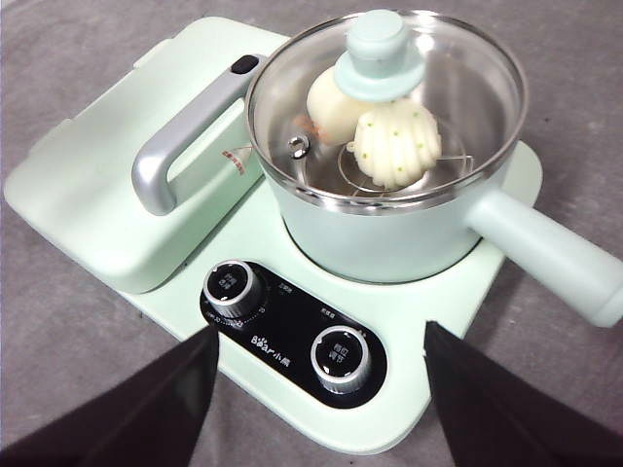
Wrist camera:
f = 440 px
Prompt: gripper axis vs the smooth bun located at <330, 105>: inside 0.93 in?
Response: no

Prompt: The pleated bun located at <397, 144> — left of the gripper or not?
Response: no

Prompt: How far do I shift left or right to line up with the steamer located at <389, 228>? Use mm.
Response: 36 mm right

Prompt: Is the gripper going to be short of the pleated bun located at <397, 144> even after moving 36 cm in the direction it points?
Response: no

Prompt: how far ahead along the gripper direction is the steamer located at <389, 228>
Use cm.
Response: ~10.9 cm

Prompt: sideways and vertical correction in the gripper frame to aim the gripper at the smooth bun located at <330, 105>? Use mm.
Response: 7 mm right; 45 mm up

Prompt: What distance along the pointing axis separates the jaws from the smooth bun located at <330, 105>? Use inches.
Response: ~7.7 in

